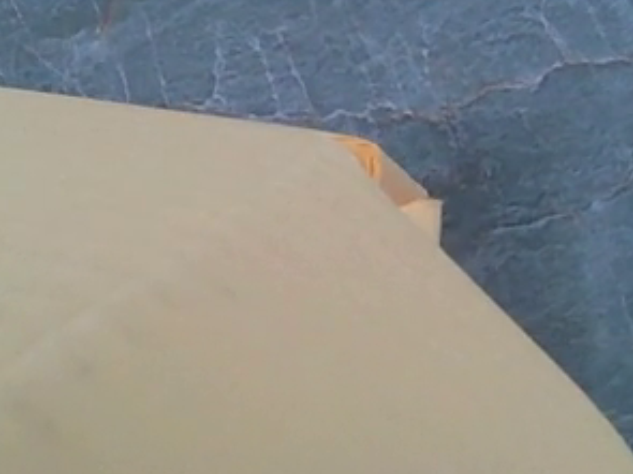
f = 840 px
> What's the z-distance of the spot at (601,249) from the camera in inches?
4.7 inches.
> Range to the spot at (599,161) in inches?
4.7 inches.
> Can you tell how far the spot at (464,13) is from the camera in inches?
4.8 inches.
